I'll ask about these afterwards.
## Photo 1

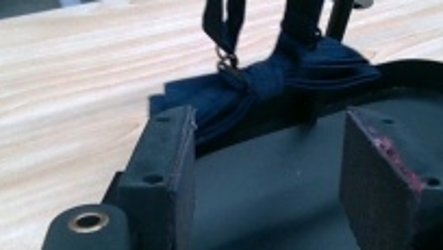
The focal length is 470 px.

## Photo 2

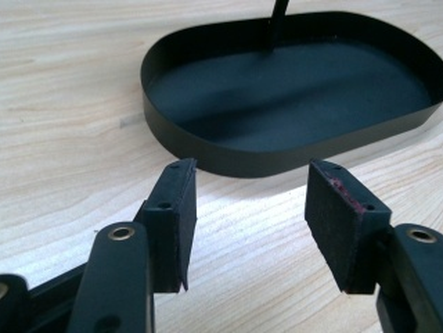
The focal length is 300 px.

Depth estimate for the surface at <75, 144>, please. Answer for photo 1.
32.7 centimetres

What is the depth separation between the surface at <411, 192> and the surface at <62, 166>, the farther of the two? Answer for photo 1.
24.0 centimetres

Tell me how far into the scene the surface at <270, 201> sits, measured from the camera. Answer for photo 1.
30.4 centimetres

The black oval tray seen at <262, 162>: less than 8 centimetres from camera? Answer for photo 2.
no

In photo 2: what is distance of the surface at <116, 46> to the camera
28.6 centimetres

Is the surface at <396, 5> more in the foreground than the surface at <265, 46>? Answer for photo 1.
no

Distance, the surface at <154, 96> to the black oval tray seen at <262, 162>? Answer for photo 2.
11.0 centimetres

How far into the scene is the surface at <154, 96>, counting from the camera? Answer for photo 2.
24.8 centimetres

